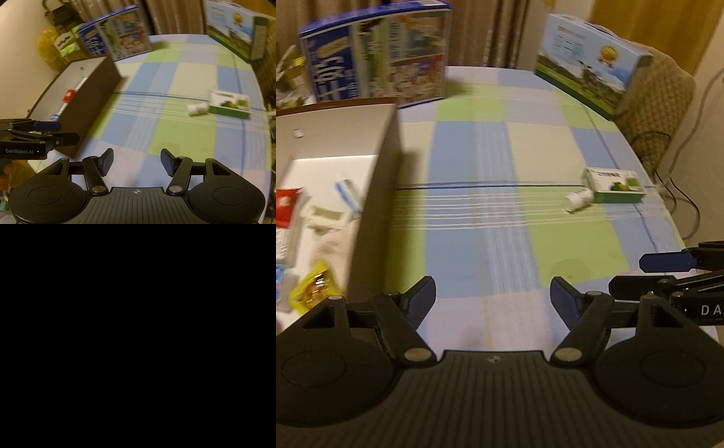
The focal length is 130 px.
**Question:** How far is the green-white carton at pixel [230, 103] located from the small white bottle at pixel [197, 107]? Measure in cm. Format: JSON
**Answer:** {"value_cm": 8.7}

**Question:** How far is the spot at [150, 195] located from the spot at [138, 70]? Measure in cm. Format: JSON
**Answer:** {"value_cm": 48.2}

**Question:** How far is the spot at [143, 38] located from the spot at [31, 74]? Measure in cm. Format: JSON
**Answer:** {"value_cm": 157.3}

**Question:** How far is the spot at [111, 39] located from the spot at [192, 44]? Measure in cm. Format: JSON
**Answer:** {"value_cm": 35.5}

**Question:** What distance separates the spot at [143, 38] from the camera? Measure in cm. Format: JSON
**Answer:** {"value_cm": 49.2}

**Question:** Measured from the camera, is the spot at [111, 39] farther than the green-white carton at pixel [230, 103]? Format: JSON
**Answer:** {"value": true}

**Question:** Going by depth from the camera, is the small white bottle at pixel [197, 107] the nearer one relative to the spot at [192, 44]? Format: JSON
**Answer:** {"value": true}

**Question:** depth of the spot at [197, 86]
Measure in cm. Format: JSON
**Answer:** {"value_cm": 35.9}

